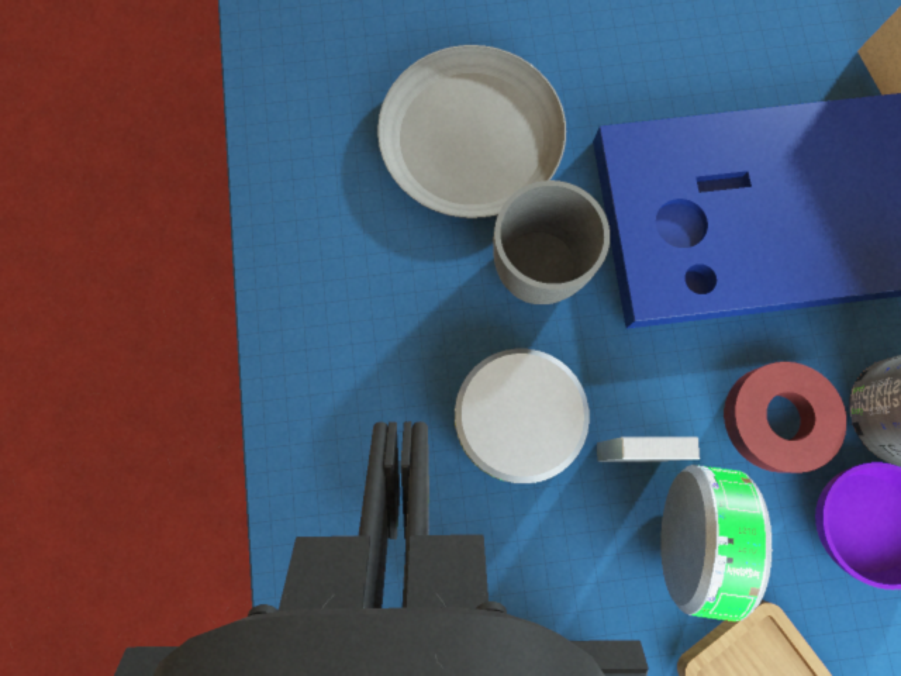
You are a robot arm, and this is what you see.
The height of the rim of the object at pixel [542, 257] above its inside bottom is 62 millimetres.
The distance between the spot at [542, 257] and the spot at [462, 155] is 97 millimetres.
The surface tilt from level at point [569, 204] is 88°.
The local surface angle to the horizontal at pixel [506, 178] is 0°.
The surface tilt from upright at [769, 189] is 90°.
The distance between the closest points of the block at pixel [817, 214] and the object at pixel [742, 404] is 38 millimetres.
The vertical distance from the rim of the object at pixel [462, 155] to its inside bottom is 12 millimetres.
